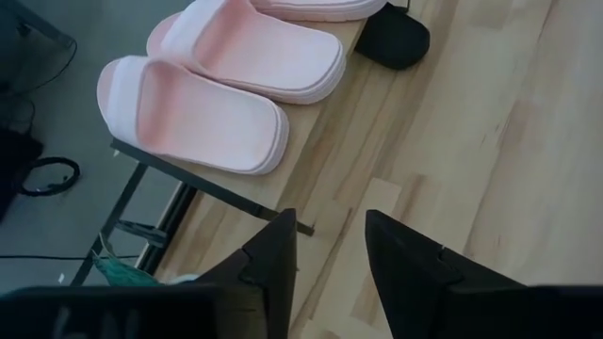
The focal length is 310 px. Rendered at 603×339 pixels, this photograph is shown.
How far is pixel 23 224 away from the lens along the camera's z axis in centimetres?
169.3

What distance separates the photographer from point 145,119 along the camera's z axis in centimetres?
29.2

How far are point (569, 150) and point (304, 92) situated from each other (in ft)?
1.089

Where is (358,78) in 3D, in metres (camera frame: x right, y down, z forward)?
(0.085, -0.146, 0.473)

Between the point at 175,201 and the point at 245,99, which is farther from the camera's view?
the point at 175,201

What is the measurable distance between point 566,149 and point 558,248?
121 millimetres

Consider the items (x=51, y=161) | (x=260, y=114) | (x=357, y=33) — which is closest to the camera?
(x=260, y=114)

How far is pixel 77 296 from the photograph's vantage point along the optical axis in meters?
0.035

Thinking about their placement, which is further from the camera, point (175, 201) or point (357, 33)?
point (175, 201)

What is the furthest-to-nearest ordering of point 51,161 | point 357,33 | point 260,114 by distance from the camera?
point 51,161, point 357,33, point 260,114

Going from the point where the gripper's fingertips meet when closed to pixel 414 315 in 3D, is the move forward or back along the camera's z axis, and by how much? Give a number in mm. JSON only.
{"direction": "back", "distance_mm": 39}

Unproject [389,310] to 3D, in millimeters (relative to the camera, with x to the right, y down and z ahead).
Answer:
(24, 38, 84)

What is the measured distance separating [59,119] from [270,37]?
2.179 meters

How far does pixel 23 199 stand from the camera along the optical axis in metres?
1.752

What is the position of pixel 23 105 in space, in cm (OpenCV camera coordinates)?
(-187.4, -44.3, 201.7)

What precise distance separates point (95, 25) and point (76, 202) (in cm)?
129.5

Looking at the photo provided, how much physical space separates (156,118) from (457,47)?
41.9 cm

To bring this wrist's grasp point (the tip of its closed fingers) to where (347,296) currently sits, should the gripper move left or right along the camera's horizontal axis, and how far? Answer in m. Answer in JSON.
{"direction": "right", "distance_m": 0.045}

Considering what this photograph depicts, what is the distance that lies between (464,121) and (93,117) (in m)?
2.057

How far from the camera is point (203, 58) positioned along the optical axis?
31.2cm

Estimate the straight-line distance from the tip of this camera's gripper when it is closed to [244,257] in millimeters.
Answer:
47

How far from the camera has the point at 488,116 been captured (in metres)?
0.402

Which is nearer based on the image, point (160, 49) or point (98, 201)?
point (160, 49)

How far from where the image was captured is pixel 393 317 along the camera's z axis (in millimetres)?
82

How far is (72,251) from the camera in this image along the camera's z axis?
154.1 centimetres

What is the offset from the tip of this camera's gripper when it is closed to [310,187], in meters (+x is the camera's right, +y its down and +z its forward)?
(0.000, 0.003, 0.330)

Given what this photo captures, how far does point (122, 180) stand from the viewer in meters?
1.596
